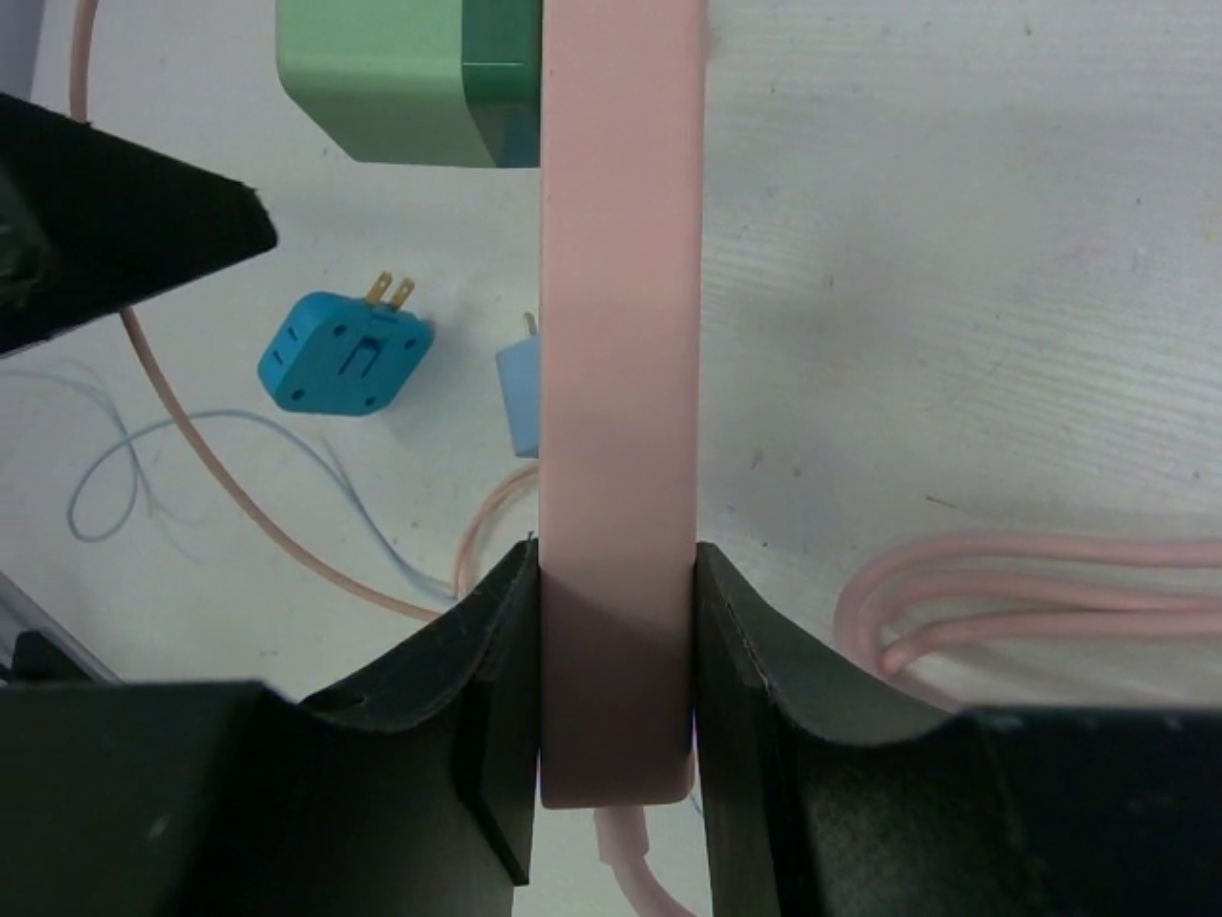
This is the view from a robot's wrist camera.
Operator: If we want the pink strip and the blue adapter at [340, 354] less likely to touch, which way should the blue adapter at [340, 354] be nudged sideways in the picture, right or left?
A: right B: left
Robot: B
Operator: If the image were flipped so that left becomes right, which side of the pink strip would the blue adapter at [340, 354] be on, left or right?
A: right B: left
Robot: A
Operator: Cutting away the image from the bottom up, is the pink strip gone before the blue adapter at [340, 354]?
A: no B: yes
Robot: A
